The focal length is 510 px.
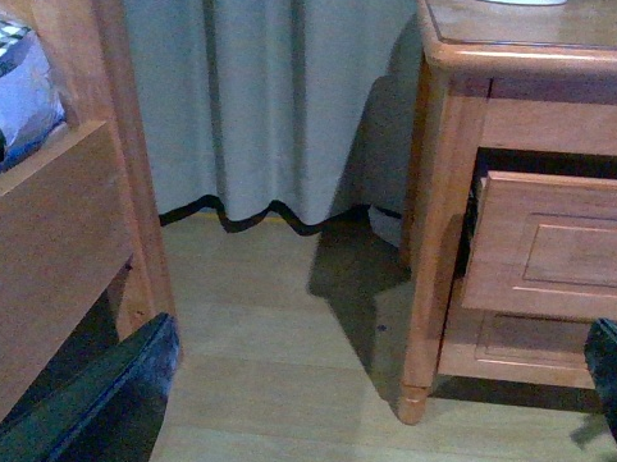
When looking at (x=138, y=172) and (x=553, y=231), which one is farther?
(x=138, y=172)

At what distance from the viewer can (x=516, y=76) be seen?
404mm

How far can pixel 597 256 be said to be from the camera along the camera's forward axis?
0.467 m

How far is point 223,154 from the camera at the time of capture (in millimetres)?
981

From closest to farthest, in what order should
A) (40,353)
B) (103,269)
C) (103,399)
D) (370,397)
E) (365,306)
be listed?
(103,399) < (40,353) < (103,269) < (370,397) < (365,306)

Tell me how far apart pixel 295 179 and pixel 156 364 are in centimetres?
94.1

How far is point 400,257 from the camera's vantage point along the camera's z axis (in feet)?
3.210

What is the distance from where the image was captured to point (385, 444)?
645 millimetres

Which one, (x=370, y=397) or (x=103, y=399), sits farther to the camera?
(x=370, y=397)

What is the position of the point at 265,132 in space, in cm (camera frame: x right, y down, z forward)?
(-8.1, -18.9, 98.4)

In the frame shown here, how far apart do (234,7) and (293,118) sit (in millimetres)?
218

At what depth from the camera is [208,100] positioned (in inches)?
38.75

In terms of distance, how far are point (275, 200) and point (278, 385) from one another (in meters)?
0.506

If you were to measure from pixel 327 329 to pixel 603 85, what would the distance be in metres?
0.548

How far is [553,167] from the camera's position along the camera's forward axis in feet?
1.518

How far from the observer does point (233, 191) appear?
1016 millimetres

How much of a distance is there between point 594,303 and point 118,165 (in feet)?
1.639

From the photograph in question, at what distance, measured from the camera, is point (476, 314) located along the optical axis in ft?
1.826

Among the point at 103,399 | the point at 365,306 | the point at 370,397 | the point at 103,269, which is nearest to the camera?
the point at 103,399

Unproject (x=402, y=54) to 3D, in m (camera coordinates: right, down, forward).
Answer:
(0.158, -0.297, 0.850)

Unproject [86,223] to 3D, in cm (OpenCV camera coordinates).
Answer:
(-20.4, -0.7, 47.8)

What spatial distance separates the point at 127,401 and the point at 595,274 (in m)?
0.499

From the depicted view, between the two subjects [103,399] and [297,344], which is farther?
[297,344]
